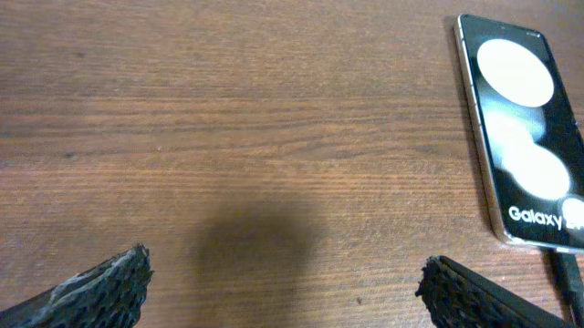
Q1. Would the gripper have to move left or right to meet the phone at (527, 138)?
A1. Right.

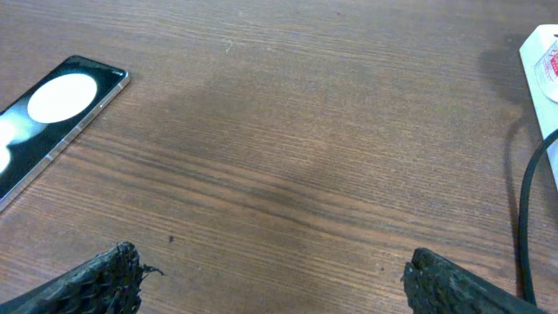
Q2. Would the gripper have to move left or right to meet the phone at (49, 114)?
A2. Left.

